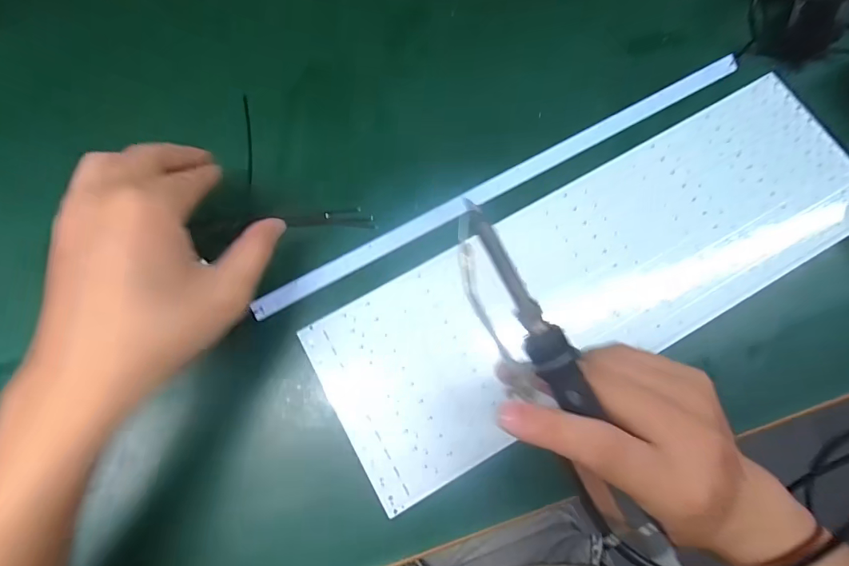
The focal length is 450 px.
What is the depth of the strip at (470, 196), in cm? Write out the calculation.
Edges: (252, 313), (737, 61)
Physical span ≈ 39.4 cm
Span in pixels = √((737 - 252)² + (313 - 61)²) = 547 px
Distance = focal length · physical span / span in pixels = 450 · 39.4 / 547 = 32.4 cm
